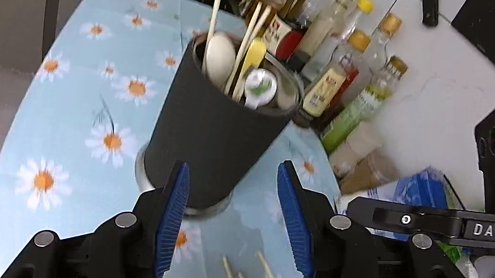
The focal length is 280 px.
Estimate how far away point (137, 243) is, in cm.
7.3
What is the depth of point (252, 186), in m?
0.356
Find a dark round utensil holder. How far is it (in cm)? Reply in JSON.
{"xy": [202, 128], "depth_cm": 22.6}
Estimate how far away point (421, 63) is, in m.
0.399
